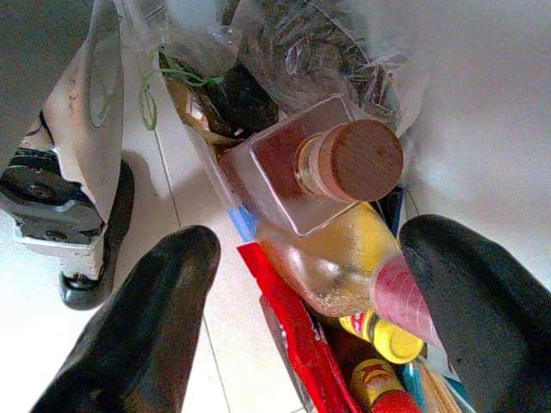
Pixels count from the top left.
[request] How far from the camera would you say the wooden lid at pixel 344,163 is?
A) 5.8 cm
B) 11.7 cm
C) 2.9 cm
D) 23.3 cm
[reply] B) 11.7 cm
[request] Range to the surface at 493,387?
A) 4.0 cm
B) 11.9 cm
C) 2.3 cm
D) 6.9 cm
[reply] D) 6.9 cm
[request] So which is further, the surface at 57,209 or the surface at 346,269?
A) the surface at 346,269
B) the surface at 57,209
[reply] B) the surface at 57,209
